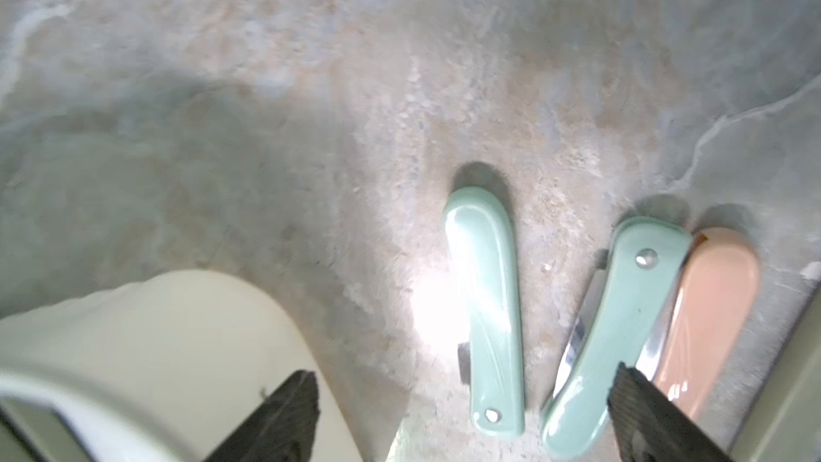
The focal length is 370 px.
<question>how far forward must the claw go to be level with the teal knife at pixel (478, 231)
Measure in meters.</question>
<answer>0.040 meters</answer>
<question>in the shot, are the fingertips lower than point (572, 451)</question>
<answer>no</answer>
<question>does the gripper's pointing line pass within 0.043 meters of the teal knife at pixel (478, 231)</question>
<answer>yes</answer>
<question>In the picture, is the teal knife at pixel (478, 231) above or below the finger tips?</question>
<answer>above</answer>
